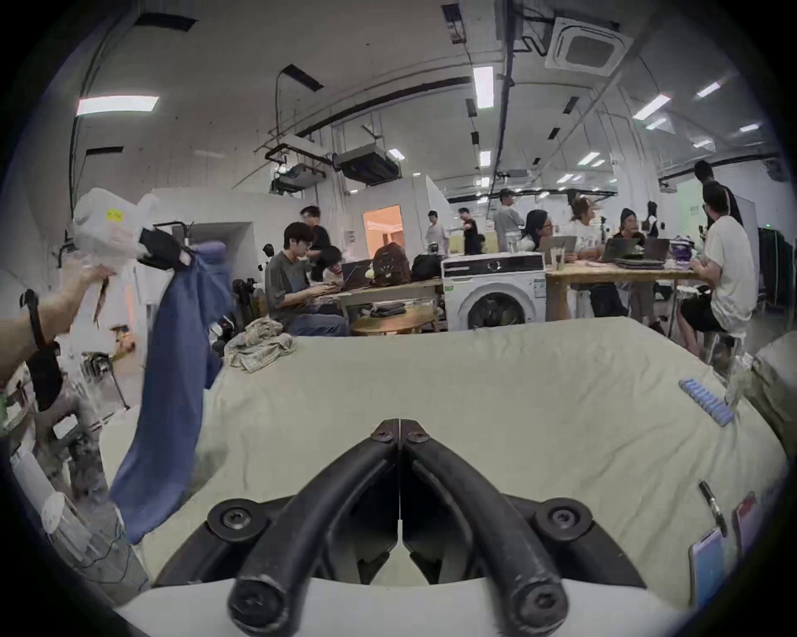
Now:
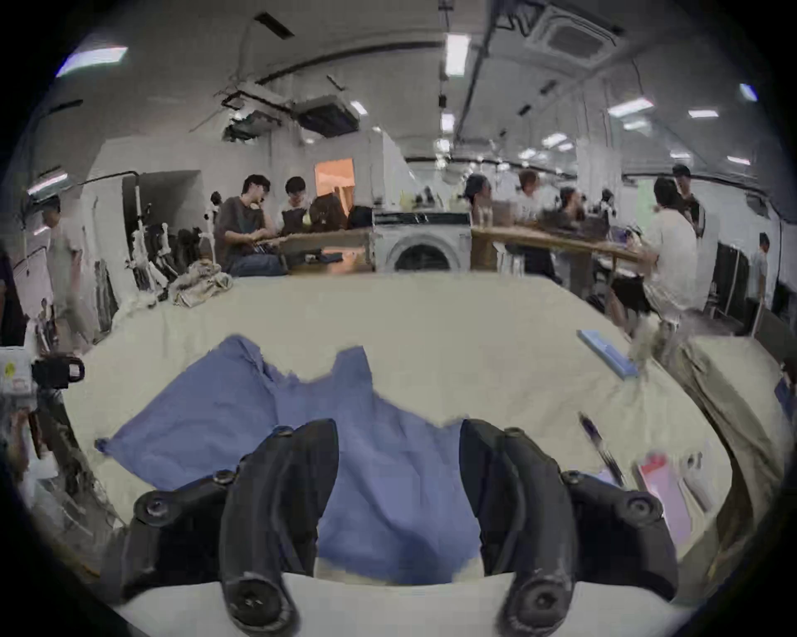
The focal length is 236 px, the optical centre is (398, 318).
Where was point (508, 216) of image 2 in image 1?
[573, 251]
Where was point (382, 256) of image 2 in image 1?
[453, 308]
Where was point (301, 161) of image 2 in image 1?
[349, 211]
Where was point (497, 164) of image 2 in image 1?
[536, 193]
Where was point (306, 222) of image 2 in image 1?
[370, 276]
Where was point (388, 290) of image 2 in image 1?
[480, 356]
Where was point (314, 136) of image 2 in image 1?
[359, 186]
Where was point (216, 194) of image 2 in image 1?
[268, 246]
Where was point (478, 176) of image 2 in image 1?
[538, 212]
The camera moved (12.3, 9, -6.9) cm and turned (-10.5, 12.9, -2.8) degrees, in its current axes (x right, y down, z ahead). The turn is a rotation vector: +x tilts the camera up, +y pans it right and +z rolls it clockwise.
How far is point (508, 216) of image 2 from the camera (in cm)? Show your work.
Same point in image 1: (573, 251)
Lens distortion: too large to triangulate
Estimated depth ≈ 157.1 cm
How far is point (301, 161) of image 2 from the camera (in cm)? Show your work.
Same point in image 1: (349, 211)
Lens distortion: too large to triangulate
Estimated depth ≈ 523.7 cm
